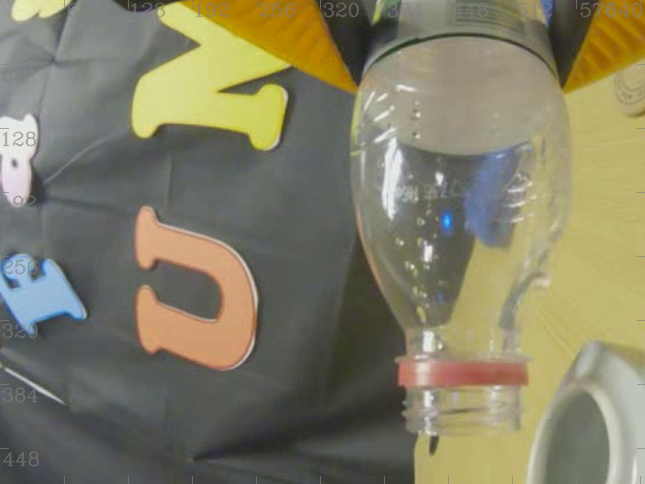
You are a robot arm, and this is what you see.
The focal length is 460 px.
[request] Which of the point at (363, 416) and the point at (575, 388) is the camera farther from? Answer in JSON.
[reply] {"estimate": "point at (363, 416)"}
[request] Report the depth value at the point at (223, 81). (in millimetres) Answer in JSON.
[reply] {"estimate_mm": 667}
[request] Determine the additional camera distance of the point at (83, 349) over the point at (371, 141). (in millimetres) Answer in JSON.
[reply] {"estimate_mm": 940}
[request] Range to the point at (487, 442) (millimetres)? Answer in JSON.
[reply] {"estimate_mm": 449}
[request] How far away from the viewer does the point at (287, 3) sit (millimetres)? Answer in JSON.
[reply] {"estimate_mm": 90}
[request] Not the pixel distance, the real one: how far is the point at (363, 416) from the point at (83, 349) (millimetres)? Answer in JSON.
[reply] {"estimate_mm": 751}
